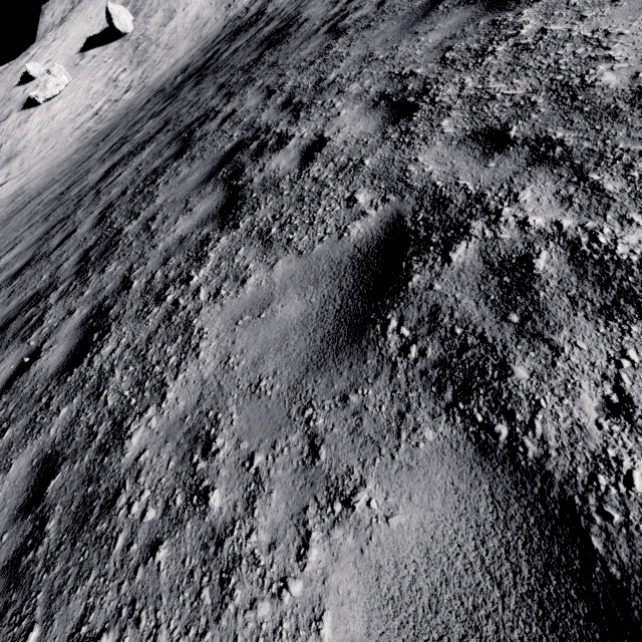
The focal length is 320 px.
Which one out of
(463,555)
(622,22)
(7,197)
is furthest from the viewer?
(7,197)

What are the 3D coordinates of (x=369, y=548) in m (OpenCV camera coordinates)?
(0.19, 0.87, 1.23)

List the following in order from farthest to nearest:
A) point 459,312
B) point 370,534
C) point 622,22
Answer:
point 622,22 → point 459,312 → point 370,534

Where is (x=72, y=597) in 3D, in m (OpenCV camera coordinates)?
(-1.27, 1.41, 1.64)

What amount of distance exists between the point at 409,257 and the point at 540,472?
1.33 metres

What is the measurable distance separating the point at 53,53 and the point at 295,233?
50009 millimetres

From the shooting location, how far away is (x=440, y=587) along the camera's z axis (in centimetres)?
108

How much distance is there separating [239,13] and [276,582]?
1184 inches

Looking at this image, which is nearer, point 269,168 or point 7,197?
point 269,168

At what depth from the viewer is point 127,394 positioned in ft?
8.06

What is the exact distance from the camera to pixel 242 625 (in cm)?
126

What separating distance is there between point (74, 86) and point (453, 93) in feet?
125

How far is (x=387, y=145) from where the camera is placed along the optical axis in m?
3.04

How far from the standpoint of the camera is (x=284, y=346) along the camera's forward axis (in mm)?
2053

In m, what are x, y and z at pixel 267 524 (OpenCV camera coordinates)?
(-0.24, 0.92, 1.45)

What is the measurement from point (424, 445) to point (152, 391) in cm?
194

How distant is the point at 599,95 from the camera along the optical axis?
86.7 inches

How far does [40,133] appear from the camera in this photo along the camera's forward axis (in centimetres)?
2570

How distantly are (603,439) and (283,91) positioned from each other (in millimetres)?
6905

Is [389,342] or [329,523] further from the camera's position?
[389,342]

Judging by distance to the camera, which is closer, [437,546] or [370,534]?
[437,546]

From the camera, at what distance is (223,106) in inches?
296

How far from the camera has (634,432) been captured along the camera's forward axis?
1.12 m
